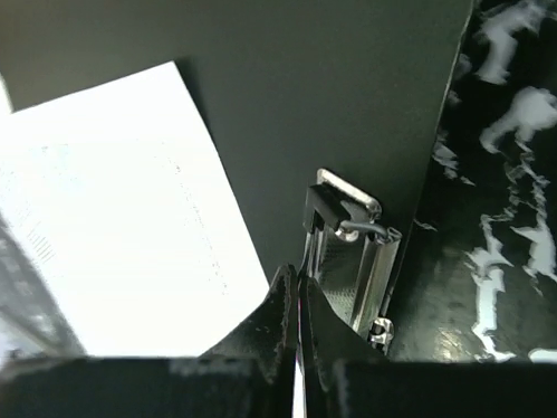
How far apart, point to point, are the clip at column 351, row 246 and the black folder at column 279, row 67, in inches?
Around 2.6 inches, point to point.
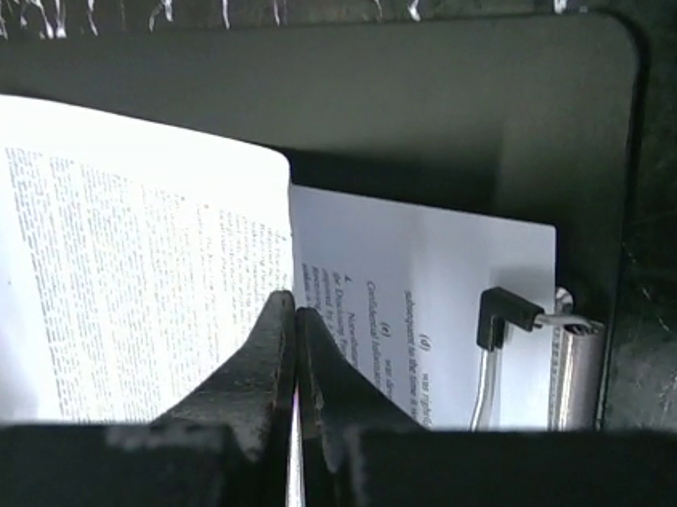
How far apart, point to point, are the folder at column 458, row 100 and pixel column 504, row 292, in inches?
Around 1.9 inches, point to point.
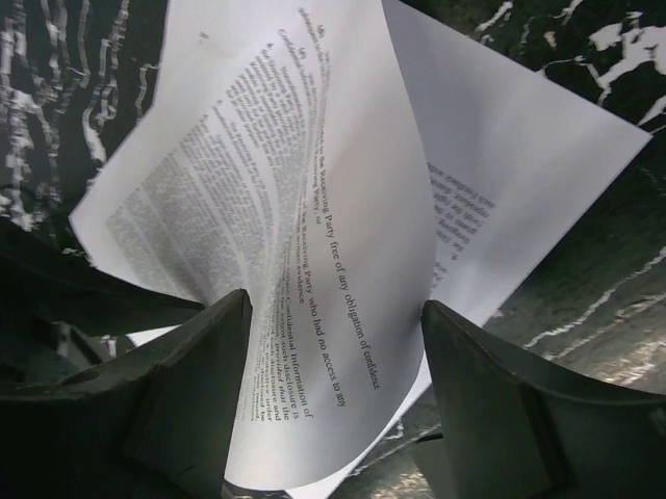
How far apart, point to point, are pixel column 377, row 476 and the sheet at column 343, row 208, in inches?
Around 6.8 inches, point to point.
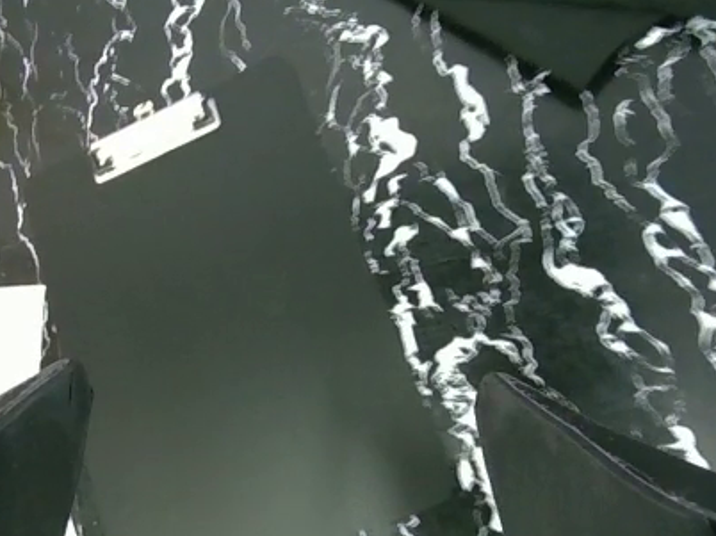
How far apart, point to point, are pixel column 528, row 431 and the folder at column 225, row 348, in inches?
Around 13.2 inches, point to point.
